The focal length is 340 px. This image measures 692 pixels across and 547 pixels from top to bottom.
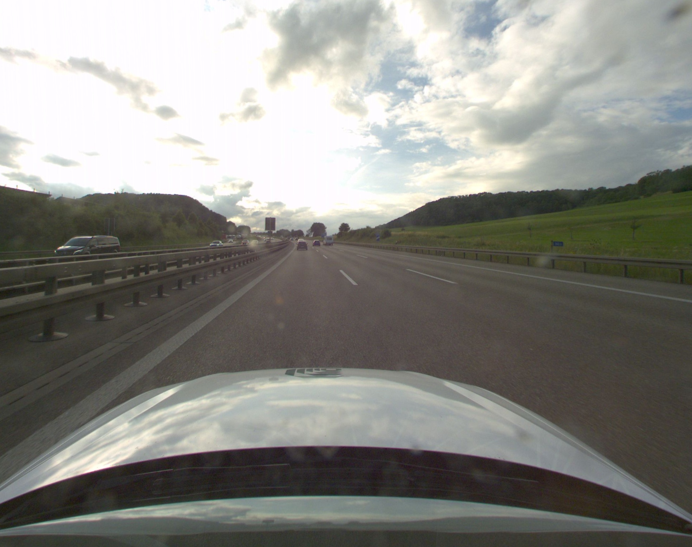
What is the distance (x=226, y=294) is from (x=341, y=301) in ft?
11.2

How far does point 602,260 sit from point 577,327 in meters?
12.1

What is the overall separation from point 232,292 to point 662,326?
9.22 meters

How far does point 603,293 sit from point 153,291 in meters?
12.2

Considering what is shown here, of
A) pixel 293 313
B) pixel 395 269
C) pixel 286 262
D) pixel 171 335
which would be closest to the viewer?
pixel 171 335

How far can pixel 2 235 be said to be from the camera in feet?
89.9

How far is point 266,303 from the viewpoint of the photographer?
8117 mm

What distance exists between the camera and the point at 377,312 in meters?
7.32

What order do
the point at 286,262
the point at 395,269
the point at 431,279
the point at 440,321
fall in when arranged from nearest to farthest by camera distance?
1. the point at 440,321
2. the point at 431,279
3. the point at 395,269
4. the point at 286,262

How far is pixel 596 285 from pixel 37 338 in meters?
14.1

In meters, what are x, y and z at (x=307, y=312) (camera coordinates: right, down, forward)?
(-0.85, 0.81, 7.34)

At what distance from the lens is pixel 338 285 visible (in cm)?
1131

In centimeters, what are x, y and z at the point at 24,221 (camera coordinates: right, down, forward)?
(-2991, -467, 2857)

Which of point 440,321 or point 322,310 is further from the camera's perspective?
point 322,310

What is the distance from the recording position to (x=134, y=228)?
4886 centimetres

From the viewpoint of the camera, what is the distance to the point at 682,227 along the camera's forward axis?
58570mm

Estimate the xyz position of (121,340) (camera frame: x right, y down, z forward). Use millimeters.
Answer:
(-3461, 1020, 5041)

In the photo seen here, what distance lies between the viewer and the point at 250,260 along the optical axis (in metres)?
23.3

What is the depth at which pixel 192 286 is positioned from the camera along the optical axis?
1054 centimetres

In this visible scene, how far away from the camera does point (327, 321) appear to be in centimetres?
654

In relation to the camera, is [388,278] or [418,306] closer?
[418,306]

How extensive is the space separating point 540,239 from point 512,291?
58517mm

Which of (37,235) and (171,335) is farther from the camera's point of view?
(37,235)
